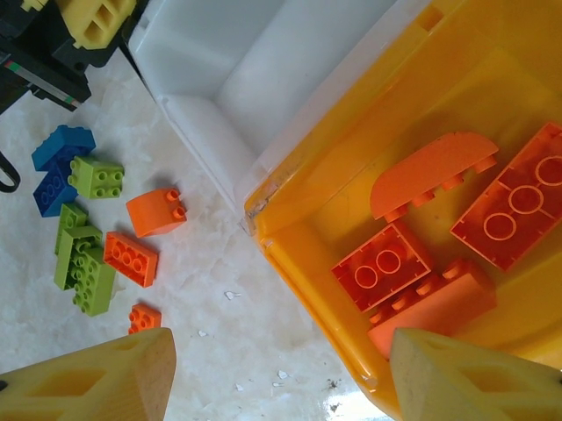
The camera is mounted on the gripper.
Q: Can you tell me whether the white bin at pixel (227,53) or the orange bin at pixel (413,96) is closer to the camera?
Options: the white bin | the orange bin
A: the orange bin
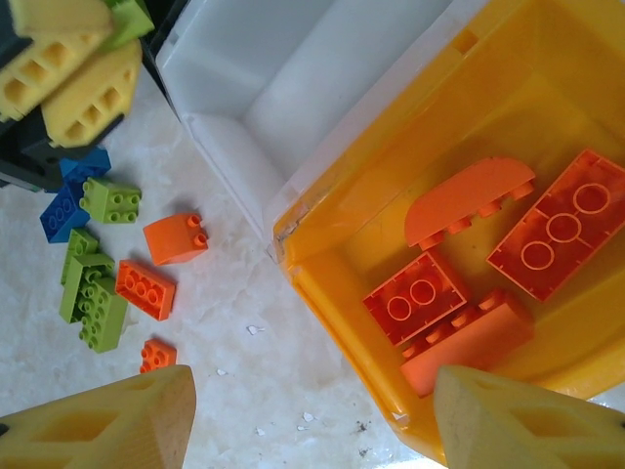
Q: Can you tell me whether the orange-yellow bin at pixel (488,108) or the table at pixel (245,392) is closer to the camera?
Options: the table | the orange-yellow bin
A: the orange-yellow bin
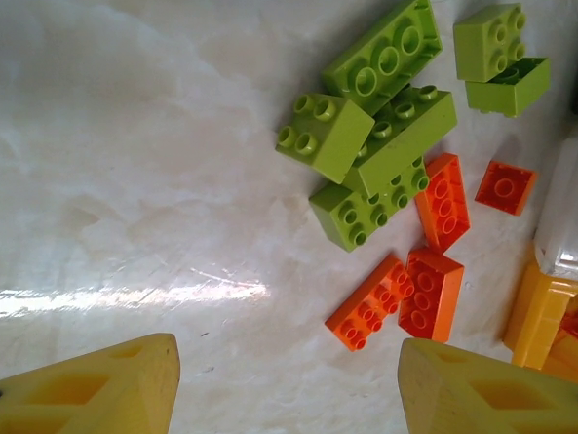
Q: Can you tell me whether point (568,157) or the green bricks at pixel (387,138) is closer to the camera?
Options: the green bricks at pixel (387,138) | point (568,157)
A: the green bricks at pixel (387,138)
